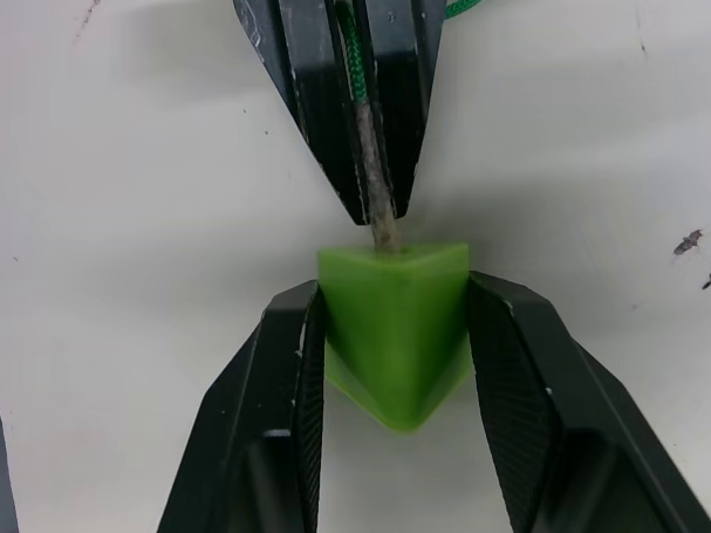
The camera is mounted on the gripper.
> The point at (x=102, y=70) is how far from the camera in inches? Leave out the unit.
4.4
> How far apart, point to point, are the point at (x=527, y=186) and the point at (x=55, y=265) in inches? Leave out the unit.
4.5
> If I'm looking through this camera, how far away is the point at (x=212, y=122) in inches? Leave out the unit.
4.3
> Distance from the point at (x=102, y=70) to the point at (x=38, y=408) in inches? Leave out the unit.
3.3
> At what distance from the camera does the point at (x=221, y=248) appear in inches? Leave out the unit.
4.2
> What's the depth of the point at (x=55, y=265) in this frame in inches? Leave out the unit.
4.3
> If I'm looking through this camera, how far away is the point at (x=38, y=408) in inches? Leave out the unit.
4.2
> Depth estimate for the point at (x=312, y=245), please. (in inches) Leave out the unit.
4.1
